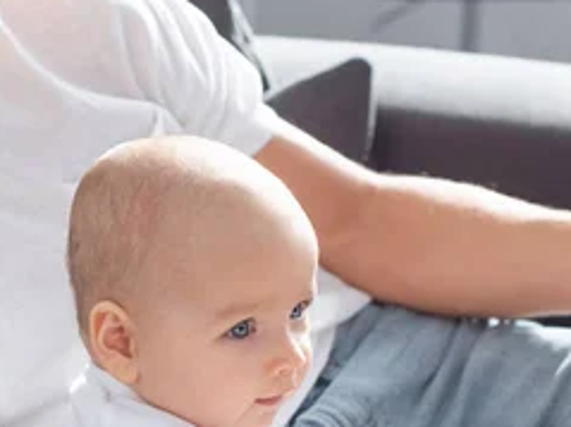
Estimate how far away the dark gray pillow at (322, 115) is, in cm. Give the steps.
Edges: (267, 104), (375, 104)
Actual size ≈ 11.3 cm
Size in the image = 375 − 267 = 108 px
Focal length ≈ 1730 px
Depth = focal length × actual size / size in the image = 1730 × 11.3 / 108 = 181.0 cm
